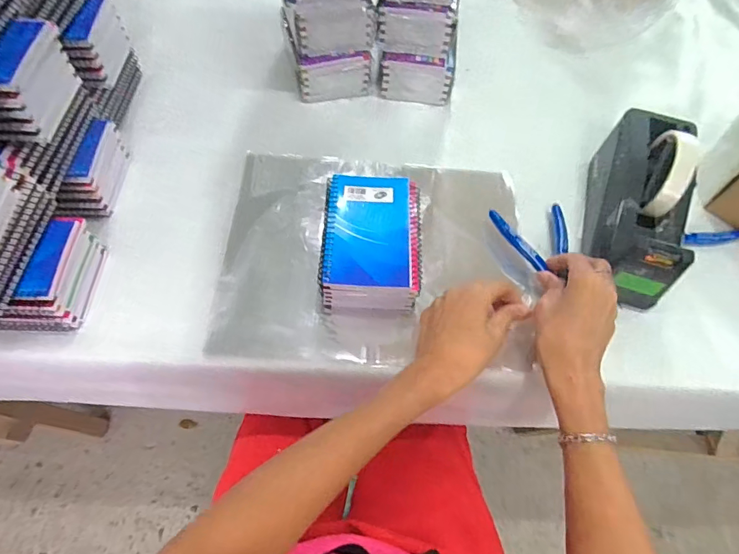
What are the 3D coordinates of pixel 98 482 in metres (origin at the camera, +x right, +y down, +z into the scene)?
(-0.664, 0.505, 1.087)

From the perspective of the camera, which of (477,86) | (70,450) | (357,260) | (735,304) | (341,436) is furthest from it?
(70,450)

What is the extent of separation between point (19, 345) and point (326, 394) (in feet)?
1.006

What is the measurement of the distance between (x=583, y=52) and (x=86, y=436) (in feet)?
4.338

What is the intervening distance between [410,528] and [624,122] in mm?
519

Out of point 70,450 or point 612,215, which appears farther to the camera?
point 70,450

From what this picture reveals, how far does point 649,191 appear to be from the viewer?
0.445 m

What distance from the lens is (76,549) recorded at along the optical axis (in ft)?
3.196

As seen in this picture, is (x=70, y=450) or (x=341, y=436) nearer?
(x=341, y=436)

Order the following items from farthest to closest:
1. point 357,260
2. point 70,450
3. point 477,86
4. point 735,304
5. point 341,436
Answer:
point 70,450 → point 477,86 → point 735,304 → point 357,260 → point 341,436

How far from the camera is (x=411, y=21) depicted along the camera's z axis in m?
0.528

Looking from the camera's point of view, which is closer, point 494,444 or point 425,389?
point 425,389

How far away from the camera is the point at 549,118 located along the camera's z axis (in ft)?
1.959

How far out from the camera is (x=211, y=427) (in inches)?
45.10

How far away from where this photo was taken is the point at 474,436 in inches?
47.38

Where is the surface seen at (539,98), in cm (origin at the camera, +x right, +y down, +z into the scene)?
(23.6, -24.7, 61.3)

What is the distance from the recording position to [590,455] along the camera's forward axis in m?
0.340

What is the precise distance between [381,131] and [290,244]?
0.681 feet

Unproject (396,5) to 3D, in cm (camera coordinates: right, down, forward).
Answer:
(3.2, -31.7, 51.7)

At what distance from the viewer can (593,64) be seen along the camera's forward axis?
2.144 feet

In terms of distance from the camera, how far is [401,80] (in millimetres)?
579

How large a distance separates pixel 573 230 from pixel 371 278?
0.263m

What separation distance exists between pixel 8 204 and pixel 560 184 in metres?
0.556
